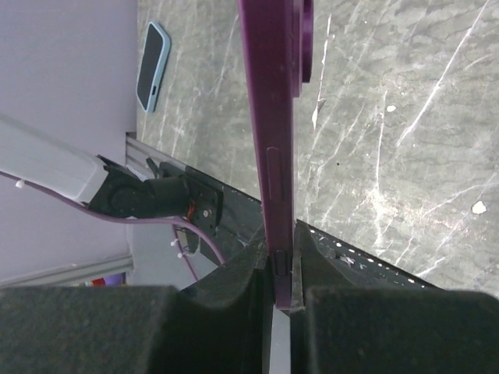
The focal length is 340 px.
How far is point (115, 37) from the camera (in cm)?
67.0
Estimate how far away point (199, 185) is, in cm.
51.0
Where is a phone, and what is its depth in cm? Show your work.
Pixel: (157, 40)
Edges: (144, 109), (161, 26)
Size in pixels = sqrt((161 - 144)^2 + (109 - 26)^2) = 85 px
True size ≈ 15.2 cm
Distance from the camera = focal length * true size / size in pixels = 340 * 15.2 / 85 = 60.8 cm
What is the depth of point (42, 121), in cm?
63.0
